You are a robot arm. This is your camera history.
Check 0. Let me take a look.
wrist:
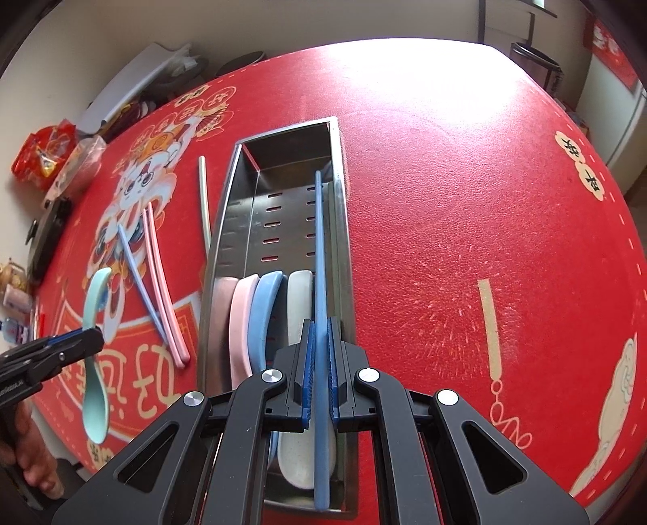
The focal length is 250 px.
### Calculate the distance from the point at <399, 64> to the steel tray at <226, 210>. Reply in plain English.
Somewhere around 35.3 cm.

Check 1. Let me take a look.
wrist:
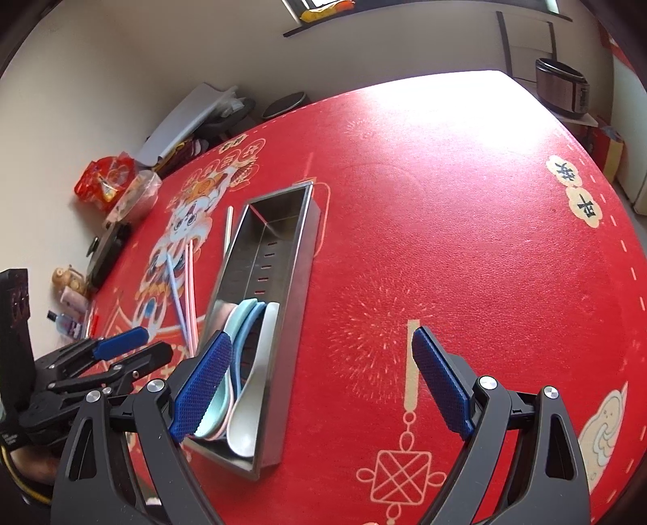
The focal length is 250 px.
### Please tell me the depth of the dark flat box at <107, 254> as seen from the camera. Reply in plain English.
I'd estimate 57.5 cm.

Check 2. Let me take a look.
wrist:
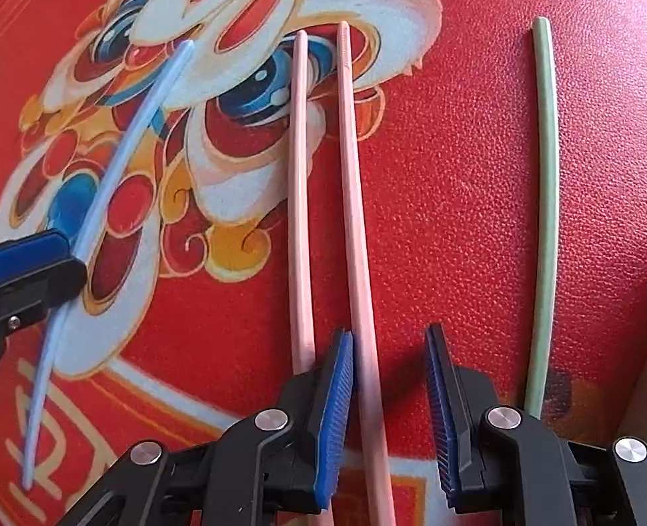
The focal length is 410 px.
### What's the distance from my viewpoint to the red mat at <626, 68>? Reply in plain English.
That's 13.3 cm.

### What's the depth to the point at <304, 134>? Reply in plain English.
Depth: 14.7 cm.

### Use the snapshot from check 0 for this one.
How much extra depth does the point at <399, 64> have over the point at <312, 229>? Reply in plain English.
The point at <399, 64> is 8.4 cm farther back.

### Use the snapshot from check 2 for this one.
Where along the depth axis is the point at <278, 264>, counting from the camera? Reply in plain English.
Depth: 14.0 cm.

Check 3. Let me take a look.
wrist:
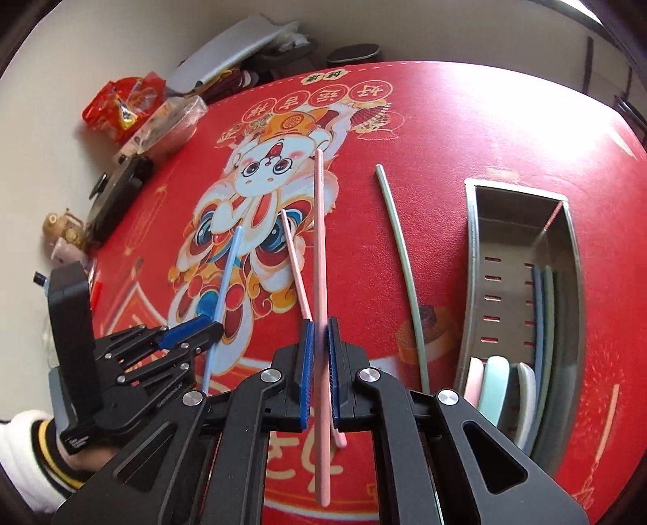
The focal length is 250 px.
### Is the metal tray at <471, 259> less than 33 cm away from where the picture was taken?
Yes

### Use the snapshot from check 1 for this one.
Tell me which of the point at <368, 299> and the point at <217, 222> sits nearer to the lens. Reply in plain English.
The point at <368, 299> is the nearer one.

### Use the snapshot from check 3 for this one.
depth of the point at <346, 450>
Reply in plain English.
Approximately 14.4 cm.

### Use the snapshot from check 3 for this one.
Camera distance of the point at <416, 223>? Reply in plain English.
Around 20.0 cm.

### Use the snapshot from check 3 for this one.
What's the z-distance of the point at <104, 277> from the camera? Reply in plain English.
I'd estimate 37.8 cm.

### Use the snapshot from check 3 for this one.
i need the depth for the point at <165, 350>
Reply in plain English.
Approximately 23.7 cm.

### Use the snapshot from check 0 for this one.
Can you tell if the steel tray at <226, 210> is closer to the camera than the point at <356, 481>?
No

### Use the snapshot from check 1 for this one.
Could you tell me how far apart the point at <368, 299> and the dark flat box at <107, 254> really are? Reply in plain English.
Around 79.5 cm, point to point.

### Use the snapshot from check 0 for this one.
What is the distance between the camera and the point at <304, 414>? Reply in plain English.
Its depth is about 6.6 cm.

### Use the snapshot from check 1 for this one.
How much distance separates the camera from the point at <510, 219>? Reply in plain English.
About 18.1 cm from the camera.

